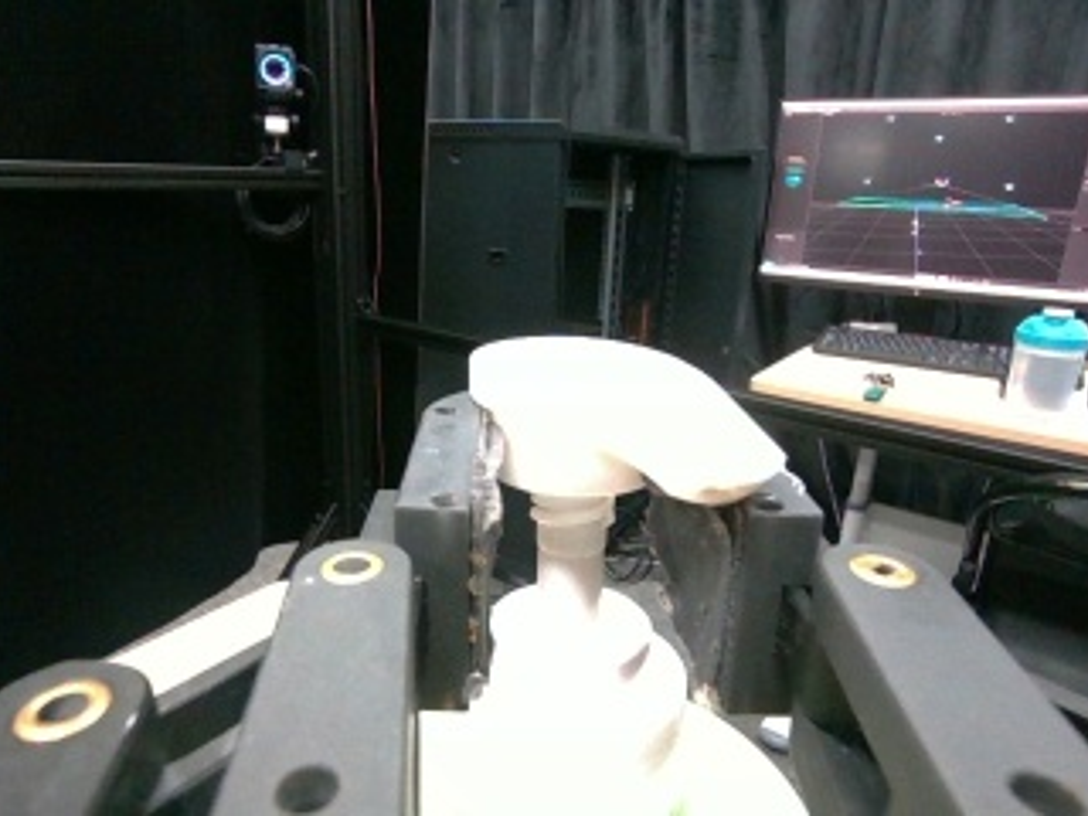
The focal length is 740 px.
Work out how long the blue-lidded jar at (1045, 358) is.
5.6 in.

